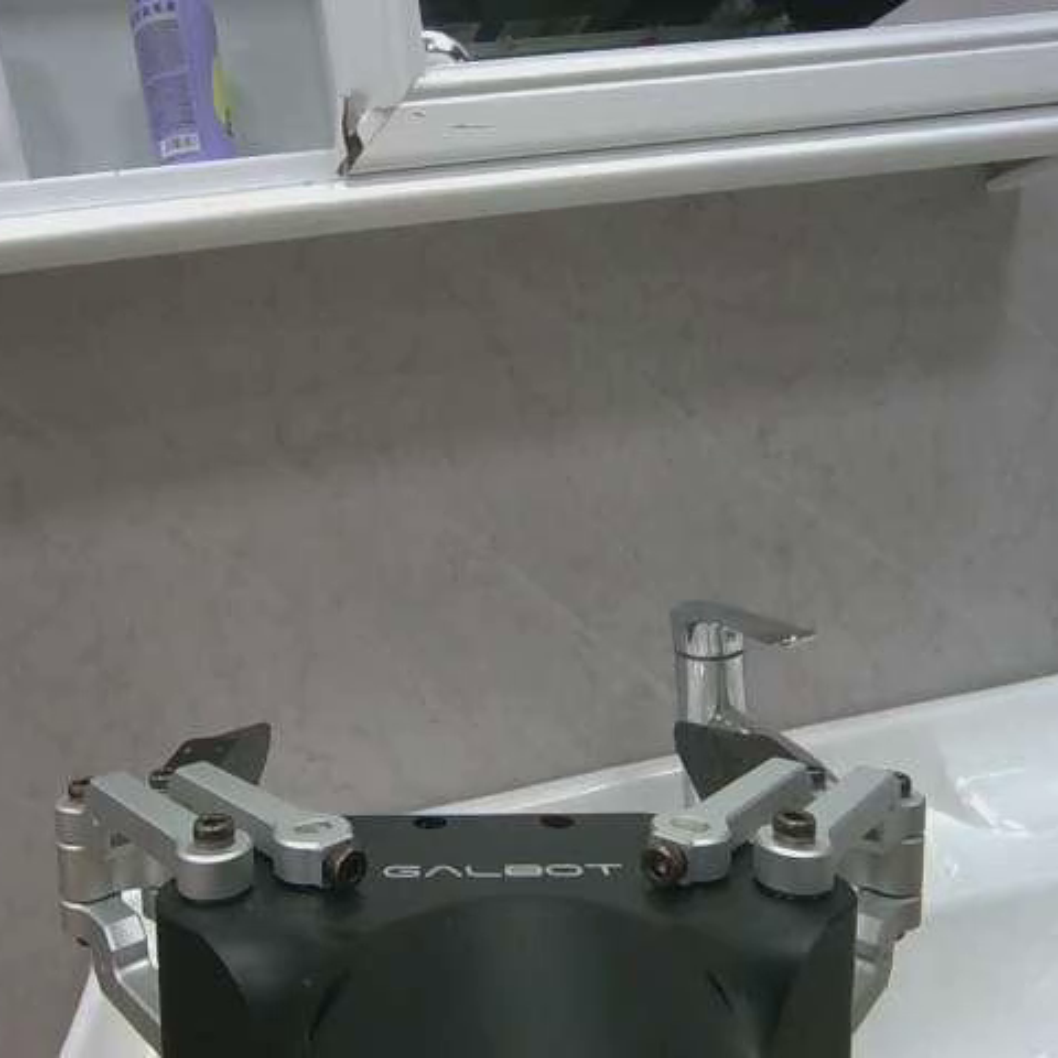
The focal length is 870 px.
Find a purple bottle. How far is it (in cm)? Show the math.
Pixel: (157, 38)
Endpoints: (144, 85), (222, 71)
Apparent size = sqrt((222 - 144)^2 + (85 - 71)^2) = 79 px
True size ≈ 4.1 cm
Distance from the camera = focal length * true size / apparent size = 870 * 4.1 / 79 = 45.2 cm
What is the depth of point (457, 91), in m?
0.435
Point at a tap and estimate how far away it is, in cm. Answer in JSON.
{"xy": [702, 682], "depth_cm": 52.0}
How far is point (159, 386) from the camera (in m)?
0.535
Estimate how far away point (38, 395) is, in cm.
52.5
